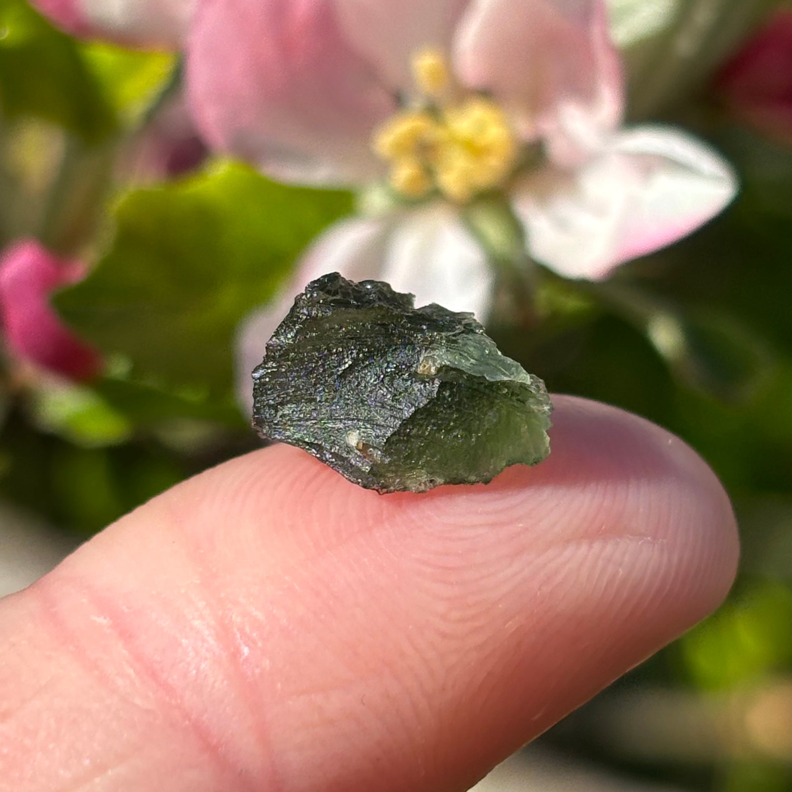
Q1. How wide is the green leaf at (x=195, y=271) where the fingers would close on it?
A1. The green leaf at (x=195, y=271) has a width of 18 mm.

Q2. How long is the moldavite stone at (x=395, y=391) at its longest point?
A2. The physical length of the moldavite stone at (x=395, y=391) comes to roughly 15 mm.

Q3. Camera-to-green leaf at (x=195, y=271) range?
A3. The range from the camera to the green leaf at (x=195, y=271) is 90 mm.

